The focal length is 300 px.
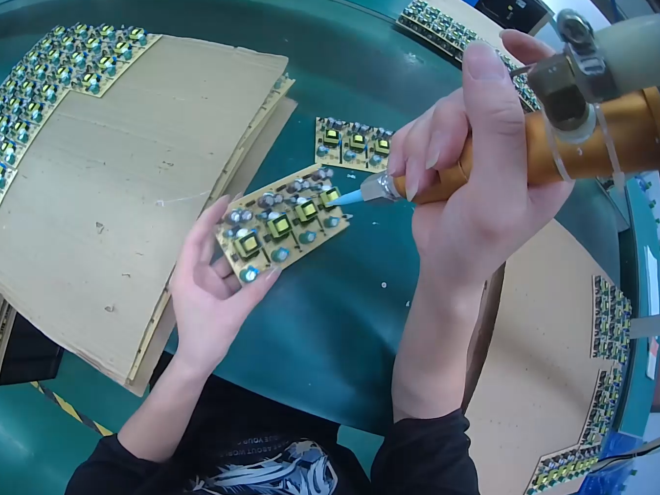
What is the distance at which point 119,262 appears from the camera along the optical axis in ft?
0.78

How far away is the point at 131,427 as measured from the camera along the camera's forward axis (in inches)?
8.95

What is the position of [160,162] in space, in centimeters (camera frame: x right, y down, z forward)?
(-17.2, -9.2, 27.0)

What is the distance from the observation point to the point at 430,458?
0.692ft

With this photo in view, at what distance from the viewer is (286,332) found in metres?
0.31

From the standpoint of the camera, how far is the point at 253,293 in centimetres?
23.5

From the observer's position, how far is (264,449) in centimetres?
35.3

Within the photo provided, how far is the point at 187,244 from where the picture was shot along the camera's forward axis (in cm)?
21.7

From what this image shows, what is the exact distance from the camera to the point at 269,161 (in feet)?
1.16

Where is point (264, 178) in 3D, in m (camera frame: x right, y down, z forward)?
(-0.075, -0.082, 0.345)

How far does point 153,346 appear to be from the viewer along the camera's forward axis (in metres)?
0.27

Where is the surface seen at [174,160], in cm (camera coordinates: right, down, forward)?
(-15.7, -9.4, 27.4)
